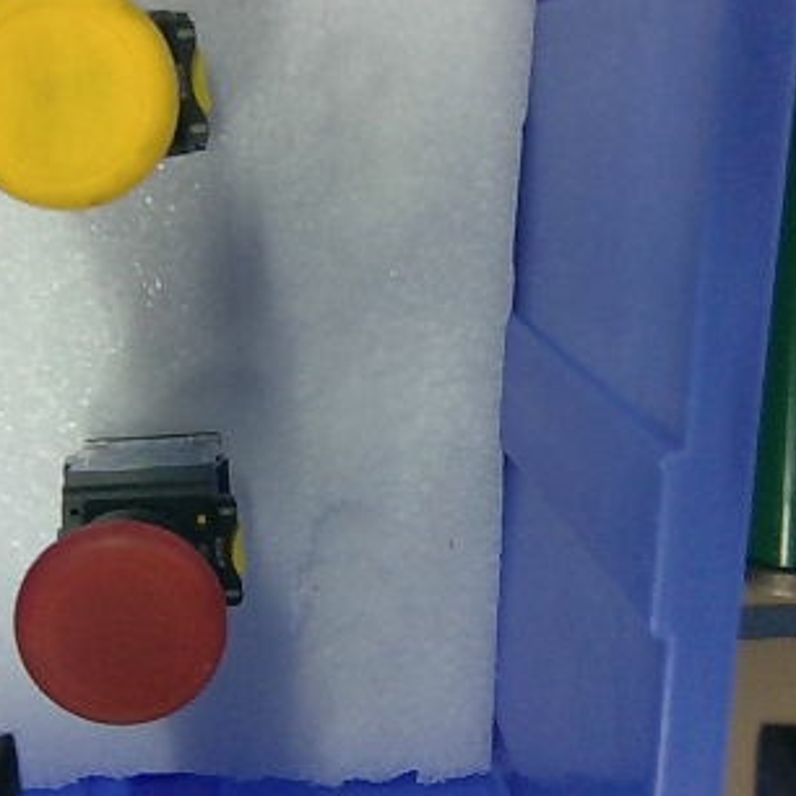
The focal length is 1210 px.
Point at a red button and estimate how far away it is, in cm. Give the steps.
Position in the image: (118, 617)
Endpoints: (16, 621), (225, 621)
Apparent size = 225 − 16 = 209 px
Actual size ≈ 3.7 cm
Distance from the camera = focal length × actual size ÷ apparent size = 1210 × 3.7 ÷ 209 = 21.4 cm
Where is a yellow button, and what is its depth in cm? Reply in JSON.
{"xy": [61, 89], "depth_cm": 19.8}
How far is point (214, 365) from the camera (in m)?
0.284
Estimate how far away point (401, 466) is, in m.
0.290
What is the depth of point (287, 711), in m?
0.301
